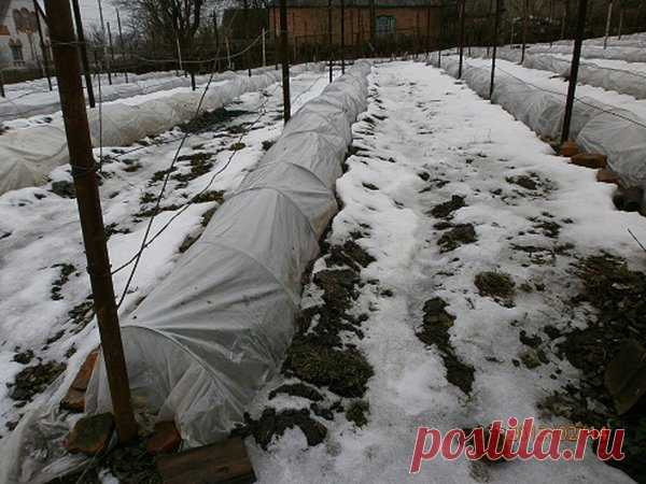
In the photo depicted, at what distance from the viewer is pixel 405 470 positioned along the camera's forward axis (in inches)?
109

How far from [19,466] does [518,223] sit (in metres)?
5.15

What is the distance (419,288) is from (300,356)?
5.13ft

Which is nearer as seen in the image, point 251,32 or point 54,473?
point 54,473

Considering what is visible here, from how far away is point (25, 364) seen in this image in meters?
3.95

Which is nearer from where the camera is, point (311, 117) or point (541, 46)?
point (311, 117)

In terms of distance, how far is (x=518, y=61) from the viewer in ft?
69.5

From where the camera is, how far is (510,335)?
3768mm

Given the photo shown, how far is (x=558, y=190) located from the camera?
249 inches

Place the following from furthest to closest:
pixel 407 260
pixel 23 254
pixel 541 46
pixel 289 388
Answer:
pixel 541 46 → pixel 23 254 → pixel 407 260 → pixel 289 388

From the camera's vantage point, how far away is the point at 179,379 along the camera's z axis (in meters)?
2.83

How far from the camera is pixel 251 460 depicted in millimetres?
2795

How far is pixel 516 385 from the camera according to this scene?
3.33 meters

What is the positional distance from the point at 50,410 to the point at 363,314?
2448 millimetres

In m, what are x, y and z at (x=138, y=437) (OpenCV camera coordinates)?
(-1.13, 1.19, 2.82)

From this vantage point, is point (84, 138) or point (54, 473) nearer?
point (84, 138)

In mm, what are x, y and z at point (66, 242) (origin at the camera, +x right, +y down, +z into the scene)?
(-3410, 7, 6156)

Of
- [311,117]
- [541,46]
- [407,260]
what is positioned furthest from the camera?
[541,46]

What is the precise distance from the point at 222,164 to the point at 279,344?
6146 mm

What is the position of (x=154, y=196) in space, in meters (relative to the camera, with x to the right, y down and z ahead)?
(-2.84, -0.77, 7.80)

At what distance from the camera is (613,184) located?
19.8 ft

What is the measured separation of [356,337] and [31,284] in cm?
377

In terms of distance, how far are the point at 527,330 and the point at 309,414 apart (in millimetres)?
1933
